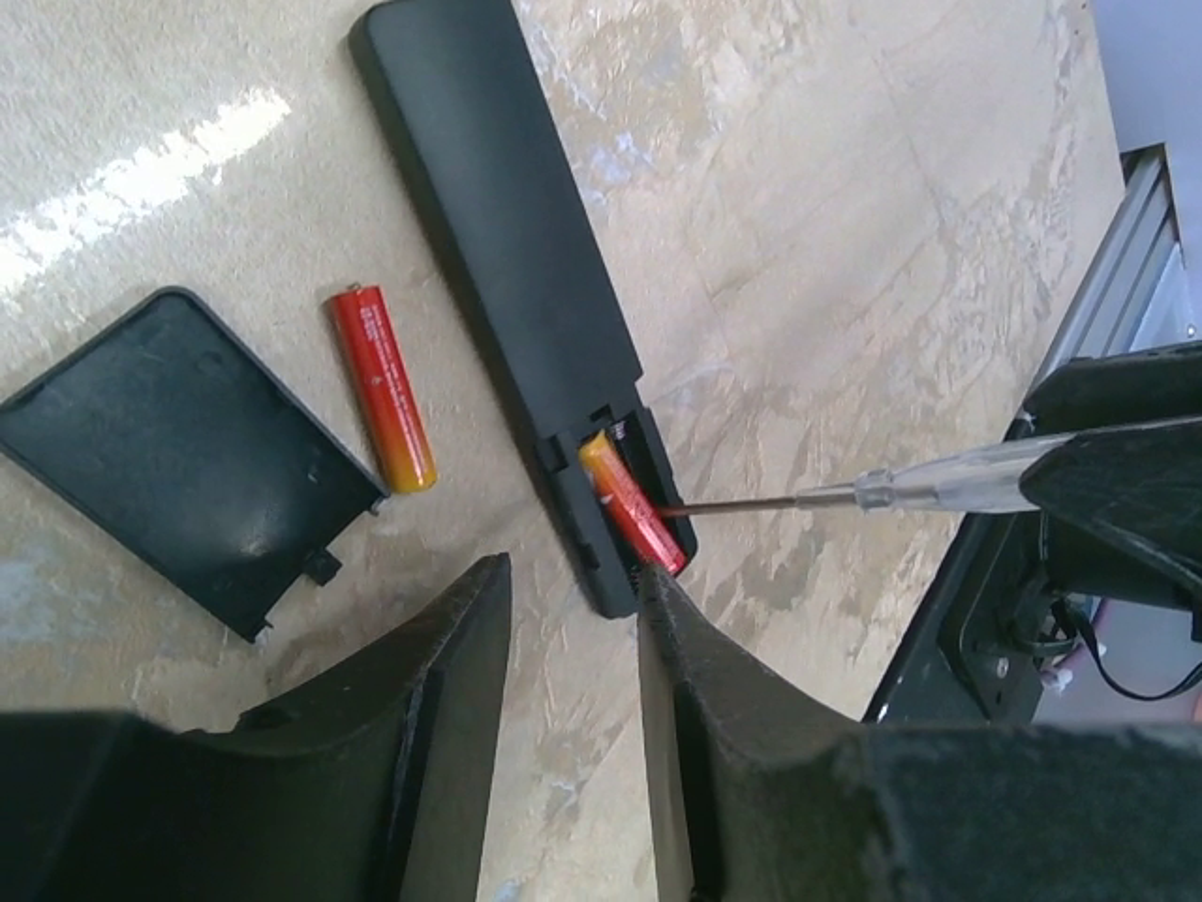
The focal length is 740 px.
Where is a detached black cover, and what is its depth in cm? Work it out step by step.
Pixel: (160, 427)
Opposite edges: (77, 349), (296, 576)
Apparent size = √((296 - 77)² + (576 - 349)²) = 315 px
Physical size ≈ 5.4 cm
Depth = focal length × physical size / apparent size = 740 × 5.4 / 315 = 12.7 cm
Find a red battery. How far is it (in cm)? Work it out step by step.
Pixel: (361, 314)
Opposite edges: (351, 286), (415, 491)
Apparent size = √((415 - 351)² + (491 - 286)²) = 215 px
Physical size ≈ 4.3 cm
Depth = focal length × physical size / apparent size = 740 × 4.3 / 215 = 14.8 cm
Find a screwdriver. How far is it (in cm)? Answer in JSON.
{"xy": [973, 480], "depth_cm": 13.8}
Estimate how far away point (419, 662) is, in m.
0.092
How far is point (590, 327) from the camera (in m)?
0.178
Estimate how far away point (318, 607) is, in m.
0.151
